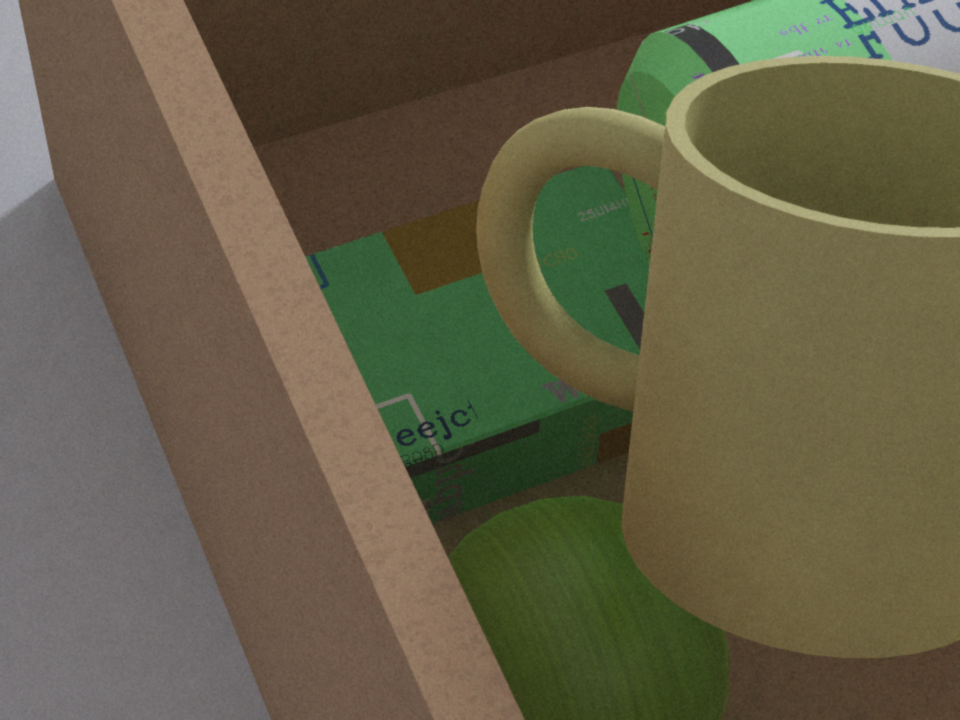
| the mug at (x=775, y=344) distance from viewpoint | 333 millimeters. |
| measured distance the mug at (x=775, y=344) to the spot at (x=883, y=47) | 97 millimeters. |
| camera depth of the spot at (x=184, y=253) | 391 millimeters. |
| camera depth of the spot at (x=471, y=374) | 504 millimeters. |
